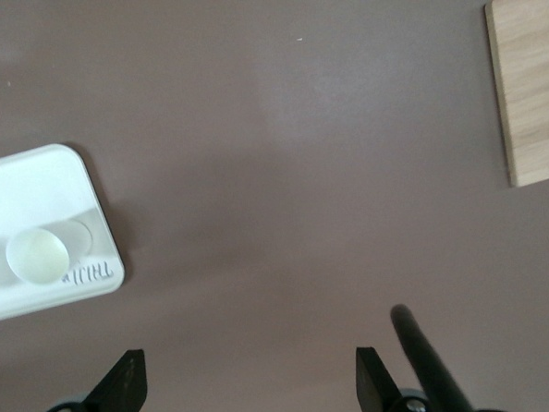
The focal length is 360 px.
Input: How far are you from the white cup near (41, 253)? Measure from the fingertips.
Output: 42.8 centimeters
